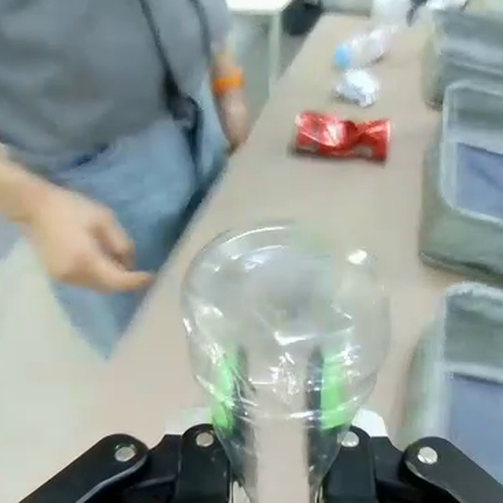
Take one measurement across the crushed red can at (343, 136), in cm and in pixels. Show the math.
Real size ≈ 11.8 cm
Endpoints: (296, 131), (389, 141)
Apparent size = √((389 − 296)² + (141 − 131)²) = 94 px
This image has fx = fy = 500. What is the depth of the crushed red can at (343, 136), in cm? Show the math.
Depth = focal length × real size ÷ apparent size = 500 × 11.8 ÷ 94 = 62.8 cm
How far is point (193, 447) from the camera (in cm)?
10.5
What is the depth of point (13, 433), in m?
1.274
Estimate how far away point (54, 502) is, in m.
0.087
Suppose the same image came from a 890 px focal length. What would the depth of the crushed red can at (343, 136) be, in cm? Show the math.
Depth = focal length × real size ÷ apparent size = 890 × 11.8 ÷ 94 = 111.7 cm
